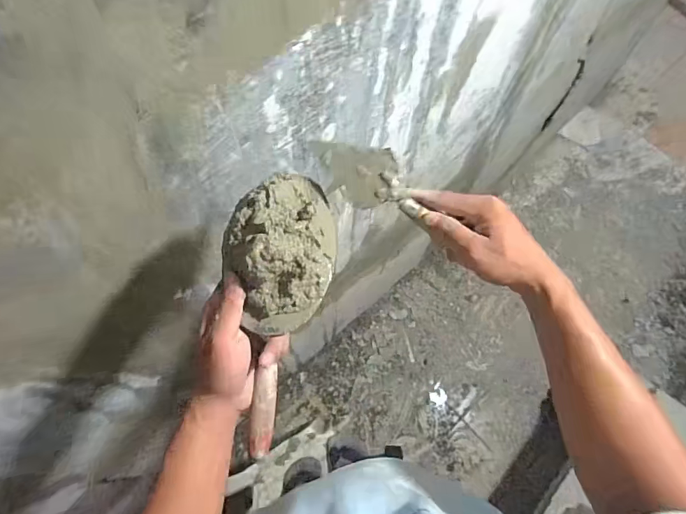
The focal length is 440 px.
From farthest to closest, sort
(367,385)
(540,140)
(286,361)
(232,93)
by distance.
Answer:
(540,140)
(367,385)
(286,361)
(232,93)

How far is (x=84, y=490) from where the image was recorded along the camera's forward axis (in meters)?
1.068

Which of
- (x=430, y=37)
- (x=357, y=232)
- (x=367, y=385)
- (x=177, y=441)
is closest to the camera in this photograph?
(x=177, y=441)

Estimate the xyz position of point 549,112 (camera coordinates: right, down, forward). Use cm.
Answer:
(89.5, -62.9, 191.9)

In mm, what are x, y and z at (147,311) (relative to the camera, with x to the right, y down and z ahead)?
(-303, 85, 685)

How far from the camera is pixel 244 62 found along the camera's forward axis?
44.6cm

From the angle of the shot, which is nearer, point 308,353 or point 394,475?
point 394,475

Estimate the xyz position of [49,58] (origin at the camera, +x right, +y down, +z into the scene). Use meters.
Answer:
(-0.209, -0.142, 0.315)

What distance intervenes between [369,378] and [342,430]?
9.24 inches

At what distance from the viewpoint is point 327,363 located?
189.7cm

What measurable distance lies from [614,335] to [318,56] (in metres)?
1.890

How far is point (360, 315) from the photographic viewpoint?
1950 mm

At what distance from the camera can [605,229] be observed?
2.088 metres

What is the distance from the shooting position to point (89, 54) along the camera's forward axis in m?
0.332

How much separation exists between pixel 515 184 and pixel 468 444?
121.7cm

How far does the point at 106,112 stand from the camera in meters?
0.376

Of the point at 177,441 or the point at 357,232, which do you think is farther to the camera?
the point at 357,232

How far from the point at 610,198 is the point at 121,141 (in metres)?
2.462

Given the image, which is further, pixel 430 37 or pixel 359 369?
pixel 359 369

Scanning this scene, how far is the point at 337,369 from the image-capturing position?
1889mm

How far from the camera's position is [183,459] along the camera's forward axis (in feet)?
1.328

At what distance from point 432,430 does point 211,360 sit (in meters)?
1.583

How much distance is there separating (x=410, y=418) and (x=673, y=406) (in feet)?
2.905
